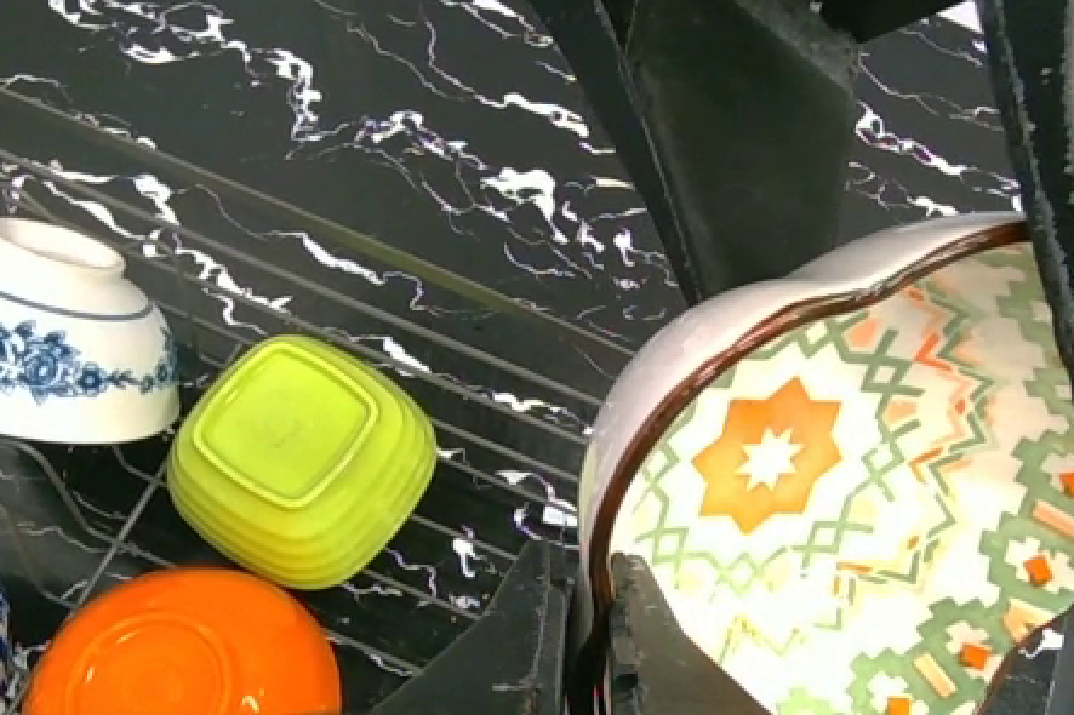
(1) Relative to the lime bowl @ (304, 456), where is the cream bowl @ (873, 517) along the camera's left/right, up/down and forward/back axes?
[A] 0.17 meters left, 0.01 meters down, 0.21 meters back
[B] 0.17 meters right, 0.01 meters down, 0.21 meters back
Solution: B
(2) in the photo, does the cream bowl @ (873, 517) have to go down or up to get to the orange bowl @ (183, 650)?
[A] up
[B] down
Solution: B
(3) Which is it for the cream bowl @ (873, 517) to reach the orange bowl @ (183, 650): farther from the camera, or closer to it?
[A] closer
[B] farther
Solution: B
